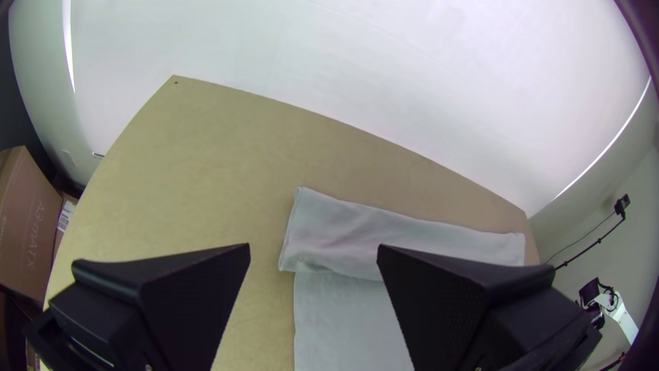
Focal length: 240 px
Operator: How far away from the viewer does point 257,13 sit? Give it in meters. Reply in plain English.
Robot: In this image, the depth of point 257,13 is roughly 0.309 m.
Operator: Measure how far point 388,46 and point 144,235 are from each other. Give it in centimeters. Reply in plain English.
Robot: The straight-line distance between point 388,46 and point 144,235 is 46.6 cm.
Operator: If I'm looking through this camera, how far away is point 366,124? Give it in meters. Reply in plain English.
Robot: Measured from the camera, point 366,124 is 0.488 m away.
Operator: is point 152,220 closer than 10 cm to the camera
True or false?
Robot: False.
